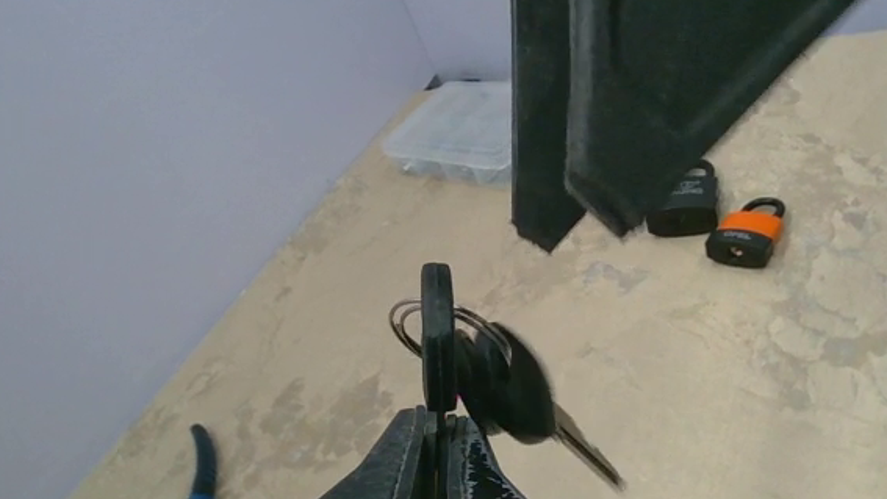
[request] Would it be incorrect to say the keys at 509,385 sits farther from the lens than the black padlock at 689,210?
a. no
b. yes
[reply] b
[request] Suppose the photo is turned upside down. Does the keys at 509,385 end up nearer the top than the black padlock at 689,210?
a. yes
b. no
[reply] a
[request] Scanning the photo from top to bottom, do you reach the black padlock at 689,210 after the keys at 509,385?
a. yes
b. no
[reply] b
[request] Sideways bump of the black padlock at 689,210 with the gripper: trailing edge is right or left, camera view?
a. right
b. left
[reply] b
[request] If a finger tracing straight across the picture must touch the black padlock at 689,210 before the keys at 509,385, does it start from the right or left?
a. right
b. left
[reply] a
